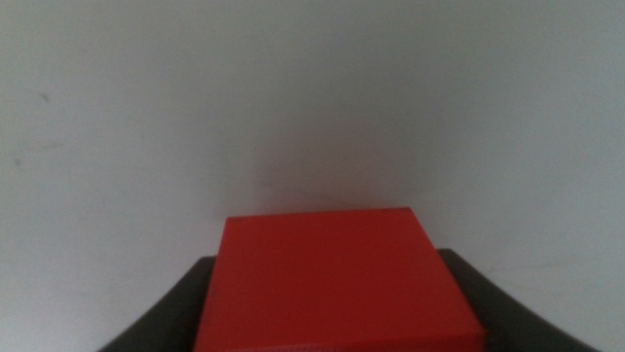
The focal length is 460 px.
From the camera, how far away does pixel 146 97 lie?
0.123 m

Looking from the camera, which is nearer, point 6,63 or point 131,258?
point 6,63

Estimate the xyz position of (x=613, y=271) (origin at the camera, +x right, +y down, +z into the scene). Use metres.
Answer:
(0.100, 0.032, 0.154)

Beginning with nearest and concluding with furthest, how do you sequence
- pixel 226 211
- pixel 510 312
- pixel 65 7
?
pixel 510 312 → pixel 65 7 → pixel 226 211

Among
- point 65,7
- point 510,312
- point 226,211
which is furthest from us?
point 226,211

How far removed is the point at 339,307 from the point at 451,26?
0.260 ft

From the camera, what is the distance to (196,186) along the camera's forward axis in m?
0.132

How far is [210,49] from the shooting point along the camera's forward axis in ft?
0.393

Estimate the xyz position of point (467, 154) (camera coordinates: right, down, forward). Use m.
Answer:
(0.045, -0.006, 0.135)

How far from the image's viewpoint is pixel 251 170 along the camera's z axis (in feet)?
0.431

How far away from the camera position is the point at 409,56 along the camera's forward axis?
0.124 meters

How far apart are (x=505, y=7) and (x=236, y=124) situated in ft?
0.255

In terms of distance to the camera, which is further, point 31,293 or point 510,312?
point 31,293

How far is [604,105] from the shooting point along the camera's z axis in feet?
0.438

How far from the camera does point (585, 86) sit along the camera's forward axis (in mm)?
131

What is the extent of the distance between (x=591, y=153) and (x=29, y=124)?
0.158 m

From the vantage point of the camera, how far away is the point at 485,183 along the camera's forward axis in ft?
0.457

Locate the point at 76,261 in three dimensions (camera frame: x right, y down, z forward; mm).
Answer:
(-68, 25, 137)

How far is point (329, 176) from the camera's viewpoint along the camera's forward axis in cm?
13.4

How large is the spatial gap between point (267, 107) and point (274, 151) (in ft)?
0.041

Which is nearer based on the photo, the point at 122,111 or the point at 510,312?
the point at 510,312

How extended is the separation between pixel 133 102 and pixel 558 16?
4.54 inches

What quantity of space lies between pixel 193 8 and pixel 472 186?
92 millimetres
